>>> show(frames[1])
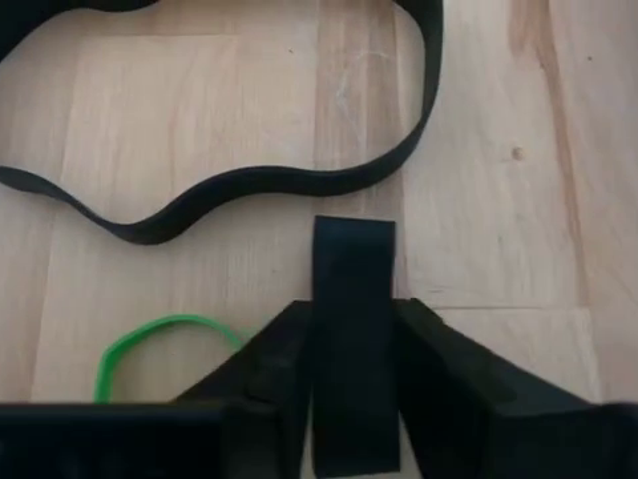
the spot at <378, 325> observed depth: 91 millimetres.
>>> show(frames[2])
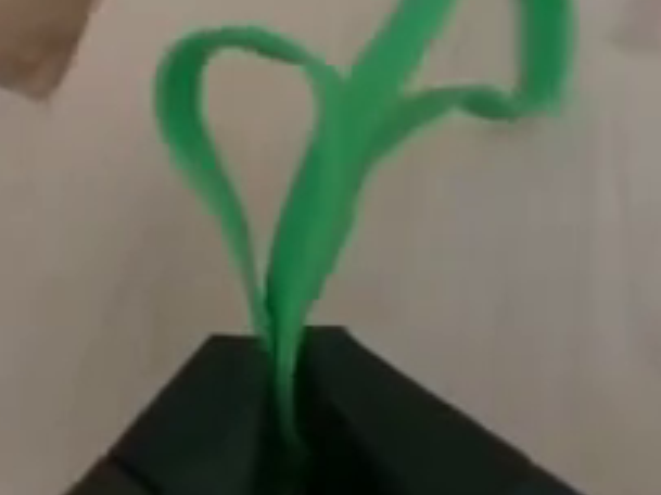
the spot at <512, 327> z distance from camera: 142 millimetres.
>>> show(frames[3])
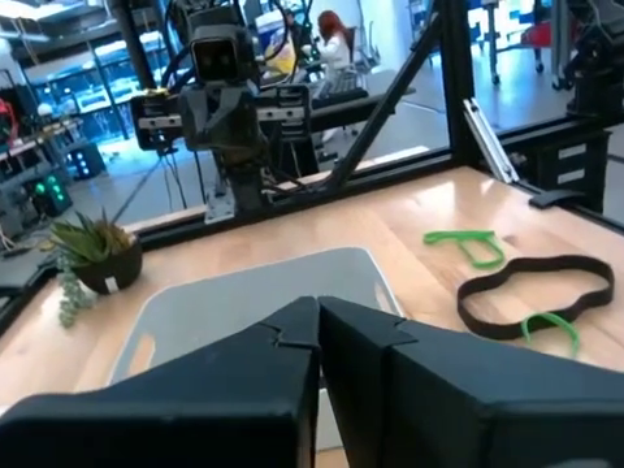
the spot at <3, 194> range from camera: 3488 millimetres.
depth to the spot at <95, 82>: 4038 millimetres.
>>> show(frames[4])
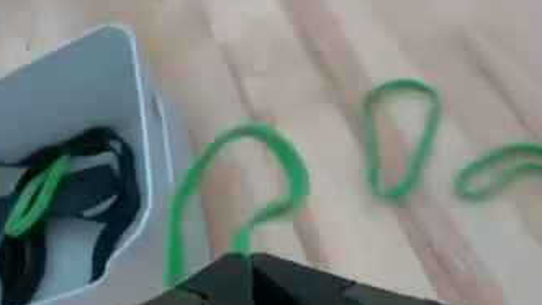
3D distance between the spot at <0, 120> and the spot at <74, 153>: 50 millimetres.
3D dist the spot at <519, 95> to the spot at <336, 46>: 102 millimetres.
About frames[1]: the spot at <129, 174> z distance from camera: 109 millimetres.
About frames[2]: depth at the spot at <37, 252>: 140 millimetres.
